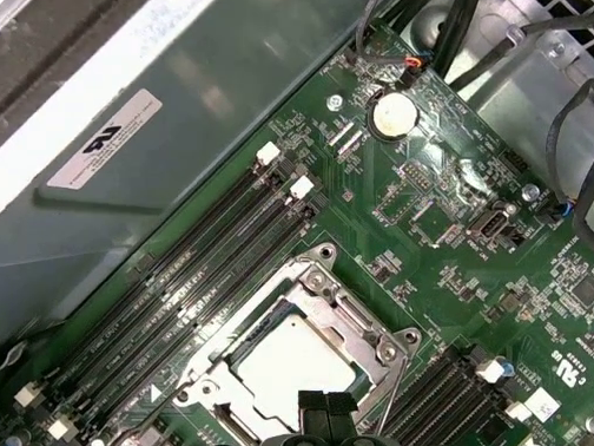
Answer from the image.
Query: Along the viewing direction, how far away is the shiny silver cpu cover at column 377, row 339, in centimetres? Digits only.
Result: 21.6
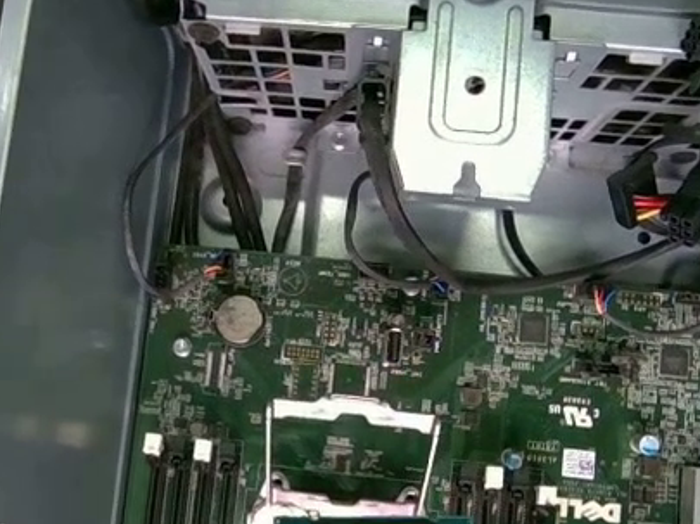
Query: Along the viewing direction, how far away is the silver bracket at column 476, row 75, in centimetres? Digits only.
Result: 22.1
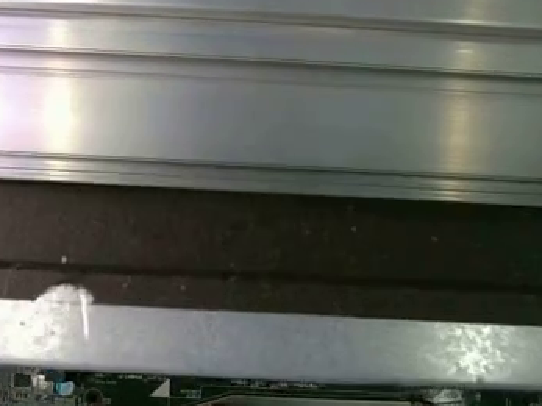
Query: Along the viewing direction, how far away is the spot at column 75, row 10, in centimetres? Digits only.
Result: 21.8
